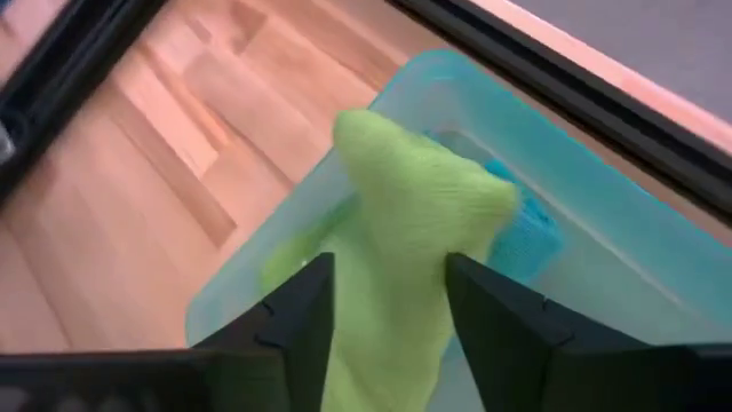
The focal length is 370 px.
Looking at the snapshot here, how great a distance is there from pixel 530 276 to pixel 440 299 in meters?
0.106

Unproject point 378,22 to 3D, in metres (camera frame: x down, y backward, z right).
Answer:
(-0.125, -0.254, 0.010)

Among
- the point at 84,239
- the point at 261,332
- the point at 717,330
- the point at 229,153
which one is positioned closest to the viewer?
the point at 261,332

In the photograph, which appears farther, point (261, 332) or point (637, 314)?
point (637, 314)

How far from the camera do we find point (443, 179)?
0.367 ft

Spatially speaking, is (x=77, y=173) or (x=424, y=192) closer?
(x=424, y=192)

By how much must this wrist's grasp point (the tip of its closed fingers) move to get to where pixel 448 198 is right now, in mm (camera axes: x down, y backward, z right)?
(-20, -1, 15)

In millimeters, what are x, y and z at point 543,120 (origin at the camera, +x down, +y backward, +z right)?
(-47, -207, 100)

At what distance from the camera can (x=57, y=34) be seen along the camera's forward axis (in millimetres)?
329

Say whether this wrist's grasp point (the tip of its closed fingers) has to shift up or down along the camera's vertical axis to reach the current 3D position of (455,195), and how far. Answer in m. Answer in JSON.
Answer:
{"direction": "up", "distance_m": 0.021}

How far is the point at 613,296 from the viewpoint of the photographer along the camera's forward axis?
185 mm

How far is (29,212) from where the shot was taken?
1.080ft

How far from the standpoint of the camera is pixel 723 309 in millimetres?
170

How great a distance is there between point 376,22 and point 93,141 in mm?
263

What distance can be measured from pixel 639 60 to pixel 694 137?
2.12 inches

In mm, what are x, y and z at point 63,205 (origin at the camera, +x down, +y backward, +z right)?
(1, -318, -259)

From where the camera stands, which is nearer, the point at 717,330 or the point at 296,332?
the point at 296,332

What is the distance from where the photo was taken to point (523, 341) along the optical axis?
0.068 meters

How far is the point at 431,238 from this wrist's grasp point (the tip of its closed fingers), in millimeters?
13

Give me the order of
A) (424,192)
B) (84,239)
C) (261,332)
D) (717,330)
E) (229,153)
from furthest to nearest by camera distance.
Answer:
(84,239), (229,153), (717,330), (424,192), (261,332)

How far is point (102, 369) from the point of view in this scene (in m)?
0.033

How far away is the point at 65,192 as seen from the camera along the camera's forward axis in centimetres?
32.0

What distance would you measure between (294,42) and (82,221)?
0.229 meters

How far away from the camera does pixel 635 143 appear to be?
0.597ft

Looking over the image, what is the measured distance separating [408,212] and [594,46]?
0.174 m

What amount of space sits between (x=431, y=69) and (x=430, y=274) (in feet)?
0.535

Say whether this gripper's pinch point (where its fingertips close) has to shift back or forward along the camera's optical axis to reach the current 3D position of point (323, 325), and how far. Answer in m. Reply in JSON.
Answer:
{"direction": "back", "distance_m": 0.025}
